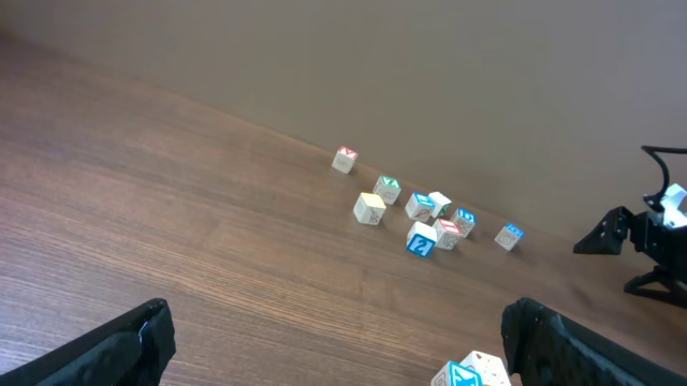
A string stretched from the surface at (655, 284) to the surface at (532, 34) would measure 0.402 m.
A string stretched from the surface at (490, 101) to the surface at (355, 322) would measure 0.436 m.
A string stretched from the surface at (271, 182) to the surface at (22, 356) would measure 0.298 m.
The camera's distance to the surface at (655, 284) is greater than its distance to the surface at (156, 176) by 0.108 m.
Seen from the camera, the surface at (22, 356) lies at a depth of 0.200 m.
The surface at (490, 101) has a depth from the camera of 0.573 m.
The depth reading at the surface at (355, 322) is 0.320 m.
